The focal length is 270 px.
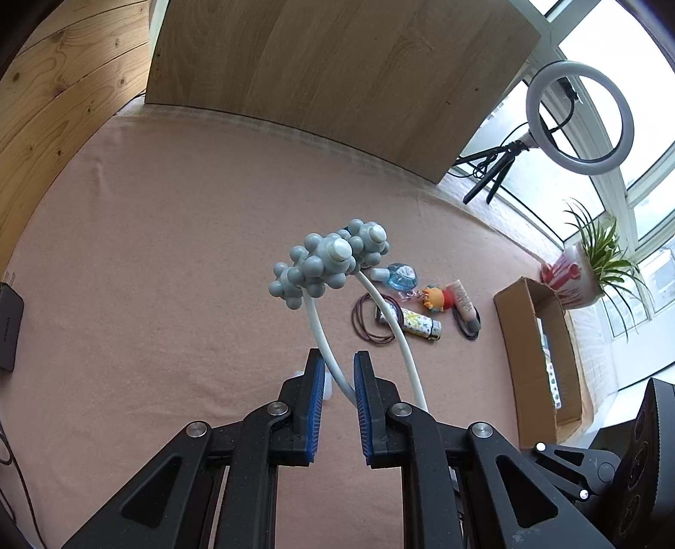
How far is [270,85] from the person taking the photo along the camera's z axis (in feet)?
0.999

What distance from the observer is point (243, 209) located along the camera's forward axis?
249 mm

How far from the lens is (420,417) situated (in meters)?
0.071

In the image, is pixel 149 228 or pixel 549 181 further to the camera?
pixel 549 181

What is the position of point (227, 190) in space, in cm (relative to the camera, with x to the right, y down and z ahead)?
(-11.5, -8.9, 25.2)

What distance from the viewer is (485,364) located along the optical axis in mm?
292

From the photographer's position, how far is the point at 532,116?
336mm

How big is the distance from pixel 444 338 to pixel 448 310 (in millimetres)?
40

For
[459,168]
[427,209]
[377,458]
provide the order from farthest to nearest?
[459,168], [427,209], [377,458]

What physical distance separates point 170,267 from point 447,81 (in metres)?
0.453

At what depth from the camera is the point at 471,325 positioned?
0.301m

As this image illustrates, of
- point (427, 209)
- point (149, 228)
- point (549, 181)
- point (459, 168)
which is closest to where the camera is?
point (149, 228)

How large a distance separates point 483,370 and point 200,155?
43.4 cm

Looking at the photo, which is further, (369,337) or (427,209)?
(427,209)

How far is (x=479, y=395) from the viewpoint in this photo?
0.861ft

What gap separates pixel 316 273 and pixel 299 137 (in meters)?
0.338

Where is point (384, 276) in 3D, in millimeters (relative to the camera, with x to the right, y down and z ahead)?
(49, 2, 271)

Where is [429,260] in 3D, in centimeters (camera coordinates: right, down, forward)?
(12.2, -1.9, 33.7)

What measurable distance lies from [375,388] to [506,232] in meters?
0.622

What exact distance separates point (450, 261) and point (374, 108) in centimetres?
26.3

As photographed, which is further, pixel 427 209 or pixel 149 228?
pixel 427 209

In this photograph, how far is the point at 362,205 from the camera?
0.329 m

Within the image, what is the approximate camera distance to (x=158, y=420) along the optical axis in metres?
0.131
